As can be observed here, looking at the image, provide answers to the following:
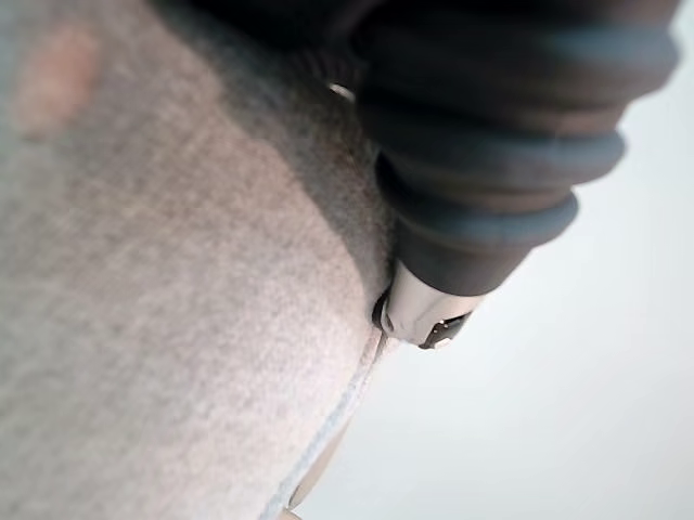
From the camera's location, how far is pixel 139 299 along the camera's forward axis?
0.066 meters

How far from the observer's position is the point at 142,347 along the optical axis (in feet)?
0.216

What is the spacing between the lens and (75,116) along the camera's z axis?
1.69 inches

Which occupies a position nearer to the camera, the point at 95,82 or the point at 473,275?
the point at 95,82

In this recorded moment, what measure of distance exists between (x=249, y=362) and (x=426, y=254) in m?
0.048

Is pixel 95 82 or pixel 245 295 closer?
pixel 95 82

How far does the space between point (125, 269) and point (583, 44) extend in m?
0.080

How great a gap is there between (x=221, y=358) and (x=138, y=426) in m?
0.019

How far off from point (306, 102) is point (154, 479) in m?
0.081

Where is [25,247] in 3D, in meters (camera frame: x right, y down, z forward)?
(-0.053, -0.003, 0.052)

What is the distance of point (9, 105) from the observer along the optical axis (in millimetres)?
39

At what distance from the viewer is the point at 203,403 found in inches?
2.84

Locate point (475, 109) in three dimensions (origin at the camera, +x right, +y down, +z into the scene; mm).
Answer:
(17, -22, 46)

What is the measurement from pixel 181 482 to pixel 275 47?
0.090 metres

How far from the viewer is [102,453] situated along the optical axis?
6.0 centimetres

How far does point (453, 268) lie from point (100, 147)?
0.061 m

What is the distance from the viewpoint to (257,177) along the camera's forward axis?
0.060 meters

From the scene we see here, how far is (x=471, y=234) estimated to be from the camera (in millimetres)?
56

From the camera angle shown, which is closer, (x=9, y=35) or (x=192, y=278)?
(x=9, y=35)

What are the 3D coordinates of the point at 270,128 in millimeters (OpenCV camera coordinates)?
(-16, -26, 61)

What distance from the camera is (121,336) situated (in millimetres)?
64
